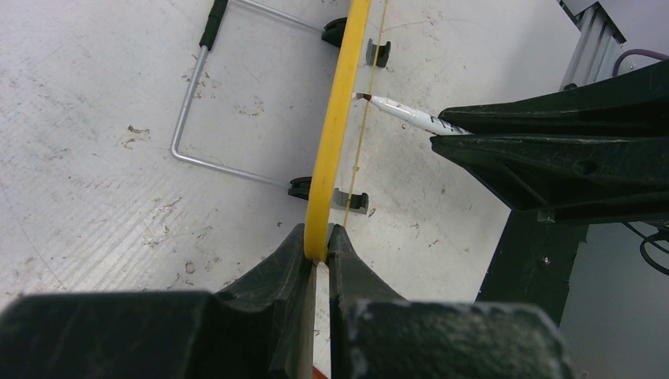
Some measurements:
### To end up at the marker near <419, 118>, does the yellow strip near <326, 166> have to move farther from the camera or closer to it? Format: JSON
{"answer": "farther"}

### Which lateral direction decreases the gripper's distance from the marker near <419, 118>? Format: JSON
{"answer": "right"}

